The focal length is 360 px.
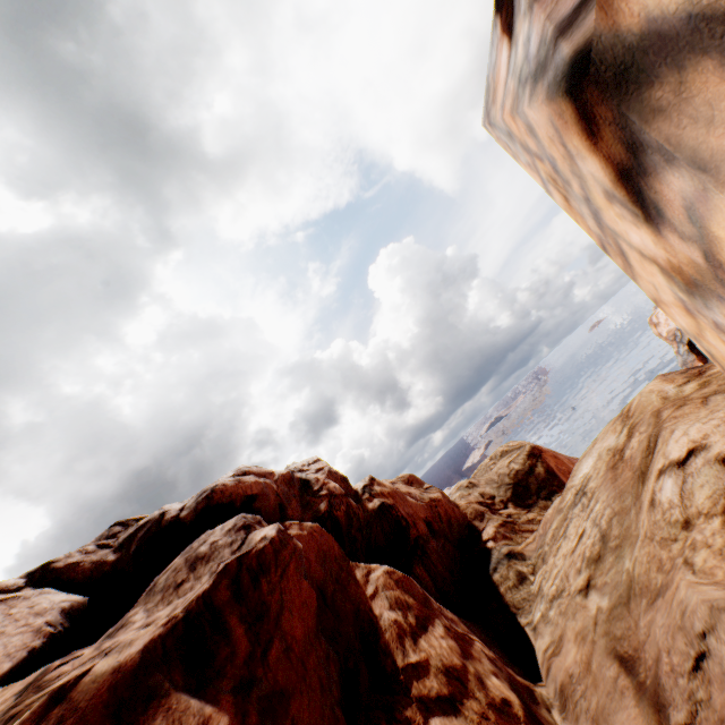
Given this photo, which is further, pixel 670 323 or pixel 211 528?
pixel 670 323

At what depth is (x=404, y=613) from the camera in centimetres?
996

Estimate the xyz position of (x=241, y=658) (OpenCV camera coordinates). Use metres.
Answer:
(-2.10, 5.16, 6.32)

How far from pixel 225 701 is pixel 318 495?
1054 cm

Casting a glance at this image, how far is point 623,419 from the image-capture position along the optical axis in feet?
38.2

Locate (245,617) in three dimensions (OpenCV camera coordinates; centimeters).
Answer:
(-227, 495, 702)

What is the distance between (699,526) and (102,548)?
1529 cm

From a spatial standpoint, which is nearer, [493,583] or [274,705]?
[274,705]

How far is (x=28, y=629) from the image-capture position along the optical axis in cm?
700

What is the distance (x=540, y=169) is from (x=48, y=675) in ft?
33.4

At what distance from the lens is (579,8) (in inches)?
105

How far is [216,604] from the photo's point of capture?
688 cm

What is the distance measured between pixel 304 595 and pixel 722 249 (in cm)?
915

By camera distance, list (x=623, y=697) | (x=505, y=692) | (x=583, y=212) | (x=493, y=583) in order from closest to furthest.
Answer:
1. (x=583, y=212)
2. (x=623, y=697)
3. (x=505, y=692)
4. (x=493, y=583)

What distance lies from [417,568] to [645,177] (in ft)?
52.6

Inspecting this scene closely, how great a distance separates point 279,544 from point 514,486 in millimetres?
18346

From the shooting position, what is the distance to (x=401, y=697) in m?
7.63

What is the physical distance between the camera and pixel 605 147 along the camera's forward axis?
2639 millimetres

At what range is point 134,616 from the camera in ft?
25.0

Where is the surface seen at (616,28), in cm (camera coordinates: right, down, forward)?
(125, -164, 179)

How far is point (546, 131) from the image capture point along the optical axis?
11.8 ft

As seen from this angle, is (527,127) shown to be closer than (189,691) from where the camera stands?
Yes

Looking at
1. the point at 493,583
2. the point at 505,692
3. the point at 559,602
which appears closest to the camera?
the point at 505,692
